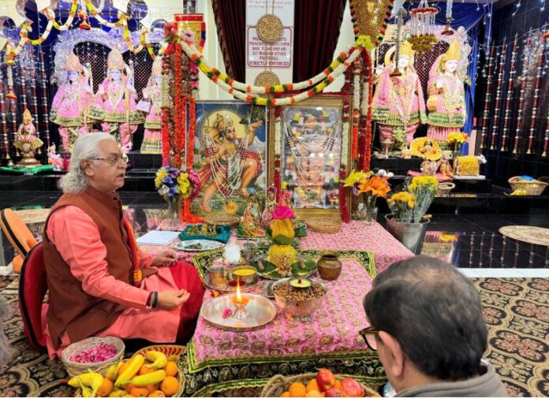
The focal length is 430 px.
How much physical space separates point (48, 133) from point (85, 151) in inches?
386

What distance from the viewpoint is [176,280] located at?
9.33 feet

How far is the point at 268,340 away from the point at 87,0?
7.75 meters

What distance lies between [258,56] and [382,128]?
18.3 ft

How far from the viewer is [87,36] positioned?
10414 millimetres

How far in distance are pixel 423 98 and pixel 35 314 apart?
9.49 m

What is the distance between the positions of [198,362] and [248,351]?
0.76 feet

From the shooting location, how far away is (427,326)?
900 millimetres

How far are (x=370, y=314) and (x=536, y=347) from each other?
8.84ft

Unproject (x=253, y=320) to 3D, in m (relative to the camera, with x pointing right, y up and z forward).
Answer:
(-0.10, -0.61, 2.13)

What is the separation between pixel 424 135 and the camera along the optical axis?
409 inches

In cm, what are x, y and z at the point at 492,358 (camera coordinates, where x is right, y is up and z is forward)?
(146, -107, 285)

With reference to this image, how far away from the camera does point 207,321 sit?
2.08 meters

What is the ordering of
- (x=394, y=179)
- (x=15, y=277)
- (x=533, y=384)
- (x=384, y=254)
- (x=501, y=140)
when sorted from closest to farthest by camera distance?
1. (x=533, y=384)
2. (x=384, y=254)
3. (x=15, y=277)
4. (x=394, y=179)
5. (x=501, y=140)

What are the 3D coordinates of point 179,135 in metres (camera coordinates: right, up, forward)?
(-0.87, 0.59, 3.93)

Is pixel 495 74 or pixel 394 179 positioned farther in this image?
pixel 495 74

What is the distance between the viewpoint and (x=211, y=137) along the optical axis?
13.0 ft

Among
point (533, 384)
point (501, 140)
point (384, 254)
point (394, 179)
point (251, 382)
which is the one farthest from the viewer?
point (501, 140)

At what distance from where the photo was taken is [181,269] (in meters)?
2.89

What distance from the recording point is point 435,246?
5.59 metres

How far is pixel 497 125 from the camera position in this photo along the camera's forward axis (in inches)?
392

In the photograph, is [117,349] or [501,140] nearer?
[117,349]
